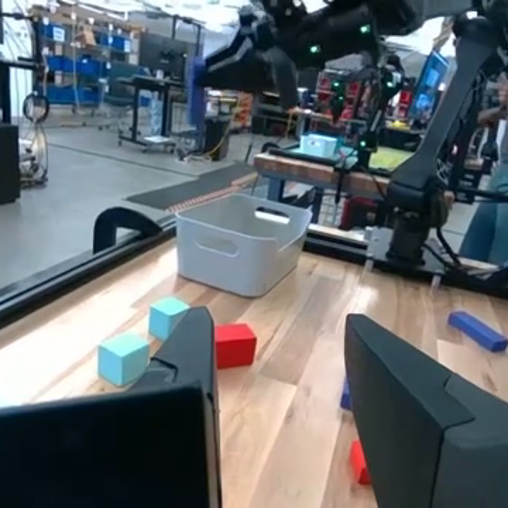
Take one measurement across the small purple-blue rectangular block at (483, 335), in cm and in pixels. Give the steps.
Actual size ≈ 7.7 cm
Edges: (450, 313), (504, 349)
Size in pixels = √((504 - 450)² + (349 - 313)²) = 65 px
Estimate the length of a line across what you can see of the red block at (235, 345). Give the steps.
Actual size ≈ 3.9 cm
Edges: (234, 323), (237, 366)
Size in pixels = √((237 - 234)² + (366 - 323)²) = 43 px
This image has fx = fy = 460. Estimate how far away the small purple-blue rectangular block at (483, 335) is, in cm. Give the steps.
Depth = focal length · actual size / size in pixels = 460 · 7.7 / 65 = 54.5 cm
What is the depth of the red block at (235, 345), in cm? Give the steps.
Depth = focal length · actual size / size in pixels = 460 · 3.9 / 43 = 41.7 cm
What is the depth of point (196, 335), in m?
0.084
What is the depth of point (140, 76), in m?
4.575
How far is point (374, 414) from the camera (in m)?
0.082
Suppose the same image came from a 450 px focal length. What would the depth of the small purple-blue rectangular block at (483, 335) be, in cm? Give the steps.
Depth = focal length · actual size / size in pixels = 450 · 7.7 / 65 = 53.3 cm
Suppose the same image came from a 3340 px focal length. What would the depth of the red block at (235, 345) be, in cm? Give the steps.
Depth = focal length · actual size / size in pixels = 3340 · 3.9 / 43 = 302.9 cm
